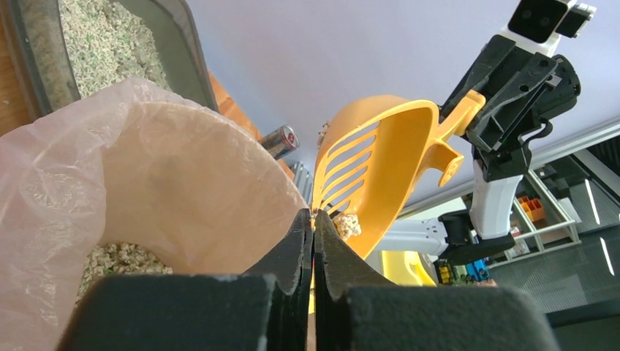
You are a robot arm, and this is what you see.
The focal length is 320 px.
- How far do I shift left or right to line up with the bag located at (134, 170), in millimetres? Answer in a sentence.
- The left/right displacement of the bag located at (134, 170) relative to the tool tip is 142 millimetres to the left.
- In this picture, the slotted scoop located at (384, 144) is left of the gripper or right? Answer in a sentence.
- Relative to the gripper, the slotted scoop located at (384, 144) is on the right.
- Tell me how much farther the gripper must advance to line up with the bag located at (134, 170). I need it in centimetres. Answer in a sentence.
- In the gripper's forward direction, the gap from the tips to the bag located at (134, 170) measures 8.1 centimetres.
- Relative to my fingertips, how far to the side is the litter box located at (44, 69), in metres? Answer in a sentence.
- Laterally, the litter box located at (44, 69) lies away from the gripper tips by 0.281 metres to the left.
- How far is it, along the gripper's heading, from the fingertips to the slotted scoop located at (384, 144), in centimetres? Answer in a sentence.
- Projected onto the approach axis, the distance from the fingertips to the slotted scoop located at (384, 144) comes to 5.8 centimetres.
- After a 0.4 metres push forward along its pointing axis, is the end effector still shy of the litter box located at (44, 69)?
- No.
